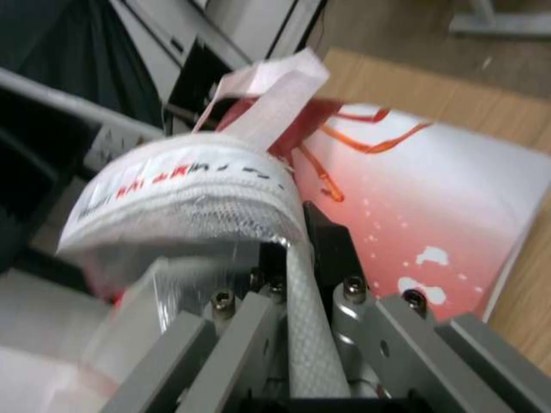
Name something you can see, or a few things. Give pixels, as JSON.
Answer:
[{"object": "white strap handle", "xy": [306, 333]}]

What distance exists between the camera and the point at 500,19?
105.7 centimetres

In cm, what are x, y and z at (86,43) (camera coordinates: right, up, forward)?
(-63.8, 42.3, 93.5)

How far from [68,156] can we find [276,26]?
2.10 metres

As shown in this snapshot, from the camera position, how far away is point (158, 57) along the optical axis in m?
2.09

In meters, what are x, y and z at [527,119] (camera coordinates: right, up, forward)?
(0.237, 0.065, 0.259)

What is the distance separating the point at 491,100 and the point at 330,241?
0.953 ft

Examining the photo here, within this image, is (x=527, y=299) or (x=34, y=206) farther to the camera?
(x=34, y=206)

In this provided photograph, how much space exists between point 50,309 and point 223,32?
2101mm

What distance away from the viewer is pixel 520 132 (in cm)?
26.0

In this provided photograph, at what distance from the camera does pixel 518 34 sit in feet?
3.31

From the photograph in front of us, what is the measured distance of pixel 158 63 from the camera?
211.7cm

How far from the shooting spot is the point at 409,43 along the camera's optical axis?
1503 mm

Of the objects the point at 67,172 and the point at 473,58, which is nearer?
the point at 67,172

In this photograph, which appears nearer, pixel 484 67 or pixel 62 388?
pixel 62 388

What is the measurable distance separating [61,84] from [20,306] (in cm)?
53.3

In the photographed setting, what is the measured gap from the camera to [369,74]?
1.554 feet

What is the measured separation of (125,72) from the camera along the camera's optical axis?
1.00 m
